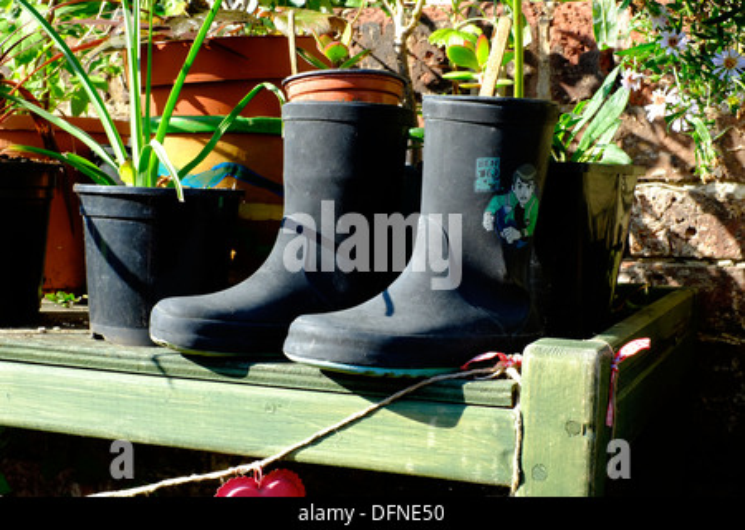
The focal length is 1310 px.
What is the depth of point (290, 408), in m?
1.009
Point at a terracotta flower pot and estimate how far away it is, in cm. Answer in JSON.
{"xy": [224, 73], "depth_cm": 133.4}
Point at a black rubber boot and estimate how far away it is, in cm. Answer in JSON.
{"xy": [452, 252], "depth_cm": 104.3}
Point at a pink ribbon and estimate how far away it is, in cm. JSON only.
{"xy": [615, 365], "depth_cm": 96.6}
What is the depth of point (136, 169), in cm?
116.2
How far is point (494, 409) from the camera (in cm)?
95.4
